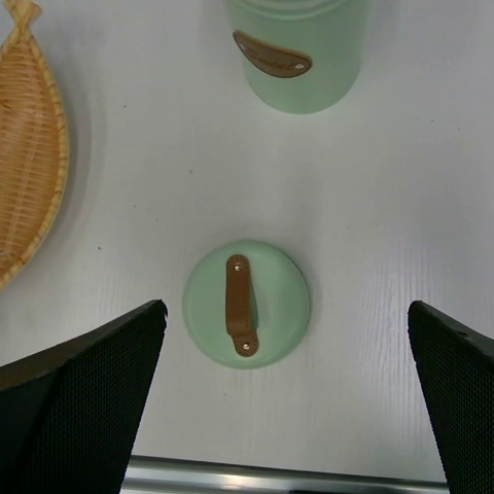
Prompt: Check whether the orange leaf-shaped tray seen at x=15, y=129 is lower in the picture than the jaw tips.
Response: No.

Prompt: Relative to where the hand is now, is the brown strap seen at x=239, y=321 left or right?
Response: Left.

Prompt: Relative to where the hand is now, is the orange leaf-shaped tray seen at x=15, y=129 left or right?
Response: Left.

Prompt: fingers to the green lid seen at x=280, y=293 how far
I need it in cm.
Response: 17.8 centimetres.

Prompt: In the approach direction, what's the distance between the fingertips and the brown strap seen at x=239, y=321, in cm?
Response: 7.5 centimetres.

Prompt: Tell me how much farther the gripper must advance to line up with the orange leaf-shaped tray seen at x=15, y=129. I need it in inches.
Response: 9.4 inches.

